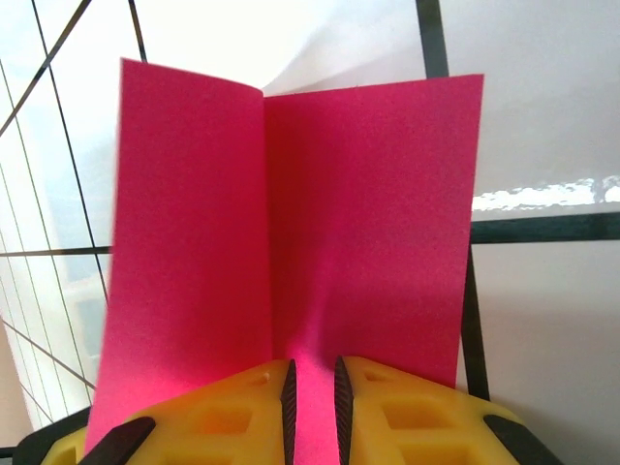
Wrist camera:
- Estimate the distance between the fingertips and the paper at (366,183).
- 4.9 cm
